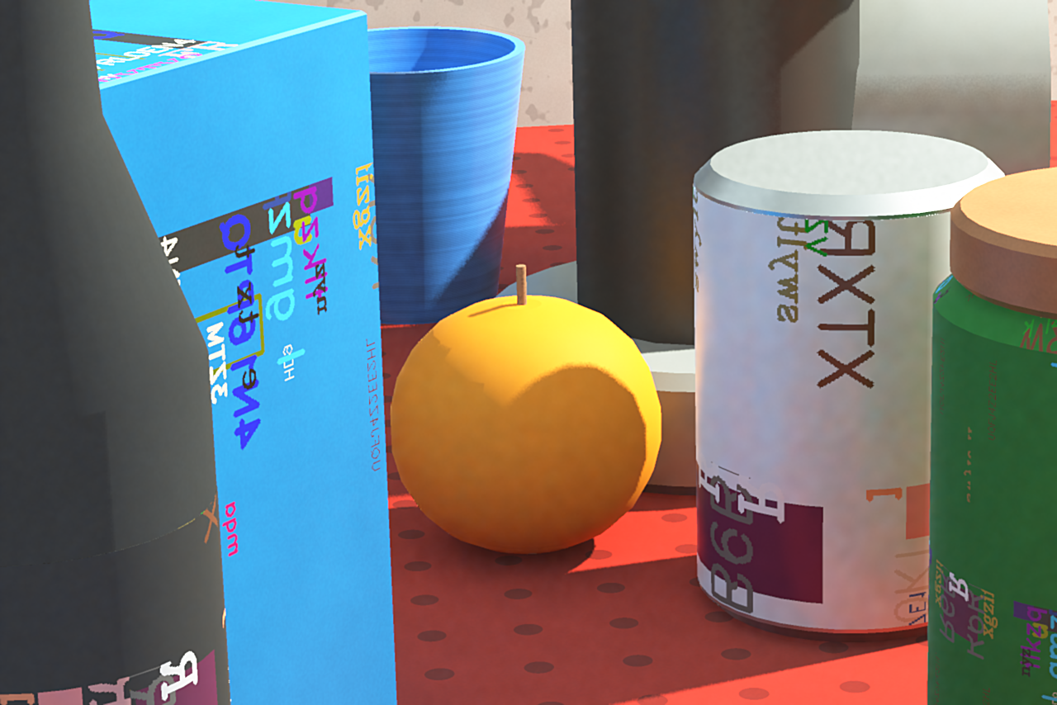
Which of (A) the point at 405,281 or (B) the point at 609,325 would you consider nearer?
(B) the point at 609,325

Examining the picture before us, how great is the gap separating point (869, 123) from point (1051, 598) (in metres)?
0.265

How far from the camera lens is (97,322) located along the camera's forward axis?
443 millimetres

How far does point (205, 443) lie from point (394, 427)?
288mm

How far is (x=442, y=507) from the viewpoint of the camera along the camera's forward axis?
74.2cm

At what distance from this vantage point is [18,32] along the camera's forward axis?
43.6cm

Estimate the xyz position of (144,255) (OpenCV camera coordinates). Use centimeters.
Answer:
(-5.9, -1.5, 45.3)

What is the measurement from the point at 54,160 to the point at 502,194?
531 millimetres

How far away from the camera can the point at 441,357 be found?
740mm

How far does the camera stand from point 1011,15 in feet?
2.700

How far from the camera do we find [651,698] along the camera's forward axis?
67.2cm

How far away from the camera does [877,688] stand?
67.4 centimetres

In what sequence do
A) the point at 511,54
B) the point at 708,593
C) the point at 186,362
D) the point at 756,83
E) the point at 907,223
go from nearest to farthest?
the point at 186,362, the point at 907,223, the point at 708,593, the point at 756,83, the point at 511,54

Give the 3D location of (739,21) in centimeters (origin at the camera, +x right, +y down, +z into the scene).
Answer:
(5.7, -8.9, 78.8)

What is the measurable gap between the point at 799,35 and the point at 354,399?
0.228 m

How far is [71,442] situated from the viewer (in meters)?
0.440

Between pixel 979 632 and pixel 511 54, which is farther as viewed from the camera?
pixel 511 54

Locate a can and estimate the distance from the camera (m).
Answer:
(820, 376), 0.678 m
